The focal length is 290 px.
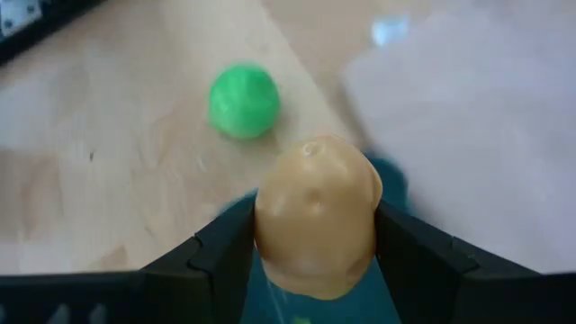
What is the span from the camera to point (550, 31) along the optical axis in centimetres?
18.0

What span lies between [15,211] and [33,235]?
0.121 ft

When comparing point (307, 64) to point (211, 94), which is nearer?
point (211, 94)

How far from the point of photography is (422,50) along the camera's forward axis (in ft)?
0.648

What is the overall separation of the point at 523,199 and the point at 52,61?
45.1 centimetres

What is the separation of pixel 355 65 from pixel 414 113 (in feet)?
0.182

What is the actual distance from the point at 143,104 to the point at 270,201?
8.77 inches

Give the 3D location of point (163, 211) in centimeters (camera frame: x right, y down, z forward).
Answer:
(-9.8, 3.6, 22.3)

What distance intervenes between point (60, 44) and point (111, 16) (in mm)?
69

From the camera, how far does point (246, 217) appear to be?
8.9 centimetres

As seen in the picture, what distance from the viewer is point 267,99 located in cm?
18.9

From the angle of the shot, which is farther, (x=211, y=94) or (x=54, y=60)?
(x=54, y=60)

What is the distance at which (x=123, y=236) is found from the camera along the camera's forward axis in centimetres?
22.4

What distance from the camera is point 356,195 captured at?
9.8 centimetres

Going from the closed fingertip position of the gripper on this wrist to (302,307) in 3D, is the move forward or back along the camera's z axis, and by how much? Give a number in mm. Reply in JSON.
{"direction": "forward", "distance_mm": 59}

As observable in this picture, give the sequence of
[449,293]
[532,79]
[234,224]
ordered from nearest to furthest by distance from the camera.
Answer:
[449,293]
[234,224]
[532,79]

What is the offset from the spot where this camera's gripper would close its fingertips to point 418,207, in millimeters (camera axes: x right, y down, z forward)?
(63, 5, 55)

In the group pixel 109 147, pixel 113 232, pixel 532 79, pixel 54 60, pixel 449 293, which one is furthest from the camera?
pixel 54 60

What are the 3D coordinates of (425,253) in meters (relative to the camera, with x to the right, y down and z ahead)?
(0.033, 0.022, 0.071)

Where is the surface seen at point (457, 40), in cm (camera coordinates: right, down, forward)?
(11.2, -8.3, 19.4)

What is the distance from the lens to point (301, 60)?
24.1 centimetres

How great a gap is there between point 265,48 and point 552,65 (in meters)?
0.201

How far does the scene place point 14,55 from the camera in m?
0.345

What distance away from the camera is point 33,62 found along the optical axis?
1.101ft

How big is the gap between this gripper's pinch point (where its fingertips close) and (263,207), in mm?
22

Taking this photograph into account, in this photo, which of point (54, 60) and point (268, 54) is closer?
point (268, 54)

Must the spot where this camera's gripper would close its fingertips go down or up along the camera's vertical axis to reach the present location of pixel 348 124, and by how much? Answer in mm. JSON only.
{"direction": "up", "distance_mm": 48}
